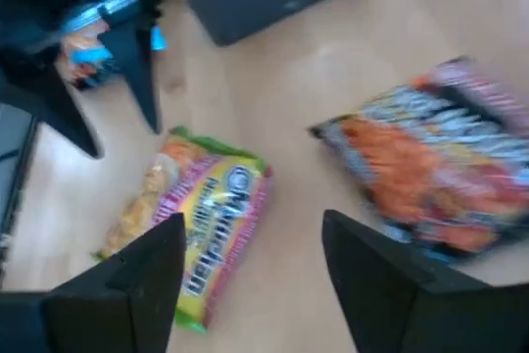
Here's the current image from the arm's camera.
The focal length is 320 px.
| claw alignment to the packet at <434, 145> | 107 millimeters to the right; 10 millimeters up |
| the packet at <434, 145> along-axis offset from the fingertips | 74 millimeters |
